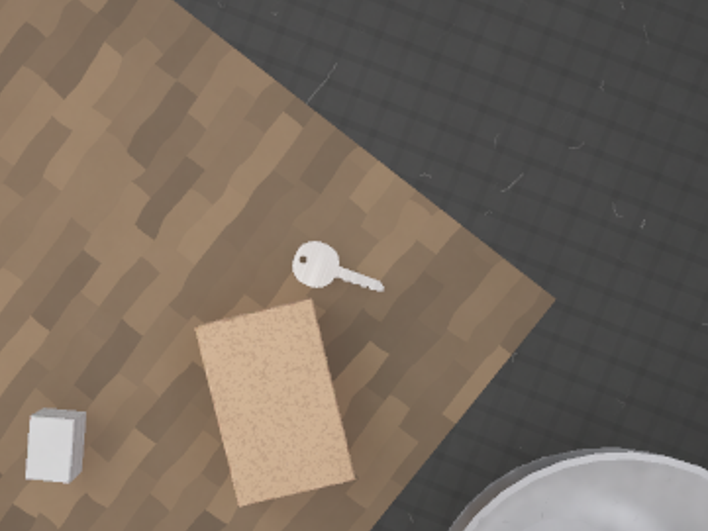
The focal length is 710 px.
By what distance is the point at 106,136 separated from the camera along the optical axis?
34.3 centimetres

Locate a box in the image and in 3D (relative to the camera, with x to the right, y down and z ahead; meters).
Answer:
(275, 402), at (-0.036, 0.063, 0.324)

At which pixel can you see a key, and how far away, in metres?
(326,267), 0.350 metres

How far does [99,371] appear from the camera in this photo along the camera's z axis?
0.34 metres

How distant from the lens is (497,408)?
36.1 cm

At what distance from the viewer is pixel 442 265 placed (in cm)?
36.0

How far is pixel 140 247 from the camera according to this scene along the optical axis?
344 millimetres

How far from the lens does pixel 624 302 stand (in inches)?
14.54

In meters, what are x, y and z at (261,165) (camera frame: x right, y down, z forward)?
(-0.046, -0.049, 0.351)

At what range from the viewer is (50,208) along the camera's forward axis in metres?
0.34

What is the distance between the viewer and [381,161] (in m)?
0.36

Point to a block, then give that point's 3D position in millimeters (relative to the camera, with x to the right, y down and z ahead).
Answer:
(55, 445), at (-140, 85, 315)

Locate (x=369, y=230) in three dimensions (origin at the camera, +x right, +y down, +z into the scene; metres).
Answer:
(0.007, -0.017, 0.356)
